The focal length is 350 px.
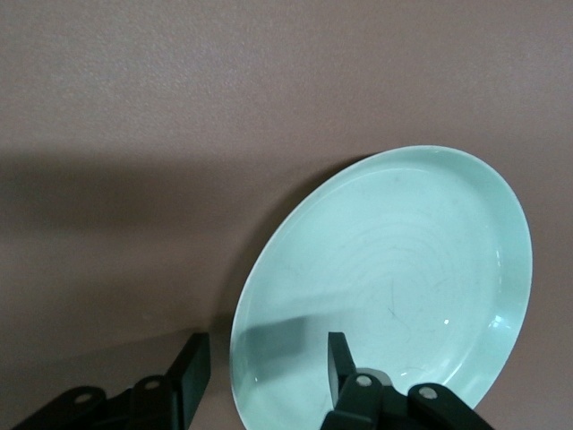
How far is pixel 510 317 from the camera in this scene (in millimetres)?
214

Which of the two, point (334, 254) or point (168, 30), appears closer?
point (168, 30)

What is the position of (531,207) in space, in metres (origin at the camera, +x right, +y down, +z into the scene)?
(0.156, -0.007, 0.221)

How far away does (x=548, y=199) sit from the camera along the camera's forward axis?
226 millimetres

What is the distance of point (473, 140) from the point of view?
0.627 feet

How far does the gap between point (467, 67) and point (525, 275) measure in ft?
0.410

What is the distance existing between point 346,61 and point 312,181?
0.055 meters

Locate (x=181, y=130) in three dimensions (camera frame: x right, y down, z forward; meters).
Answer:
(-0.042, -0.035, 0.136)

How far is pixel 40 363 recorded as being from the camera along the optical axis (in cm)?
13.6

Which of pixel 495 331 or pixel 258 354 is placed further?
pixel 495 331

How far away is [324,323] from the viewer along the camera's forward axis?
17.8 cm

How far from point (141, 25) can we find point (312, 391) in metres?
0.185

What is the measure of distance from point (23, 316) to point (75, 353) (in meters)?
0.024

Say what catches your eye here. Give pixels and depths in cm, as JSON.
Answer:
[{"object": "worktop", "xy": [180, 107], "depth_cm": 13.4}, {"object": "green plate", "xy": [394, 287], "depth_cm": 19.1}]

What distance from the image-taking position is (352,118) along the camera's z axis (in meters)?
0.162

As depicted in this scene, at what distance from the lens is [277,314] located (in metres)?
0.166

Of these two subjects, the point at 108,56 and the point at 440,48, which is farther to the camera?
the point at 440,48

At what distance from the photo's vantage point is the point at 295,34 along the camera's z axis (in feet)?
0.472
